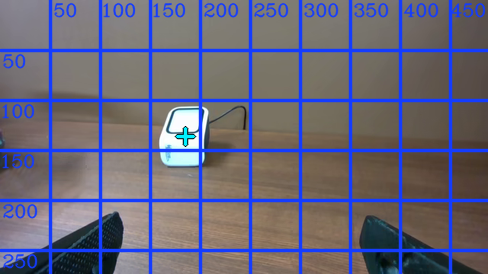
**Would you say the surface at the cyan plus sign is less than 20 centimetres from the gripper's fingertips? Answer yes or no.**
No.

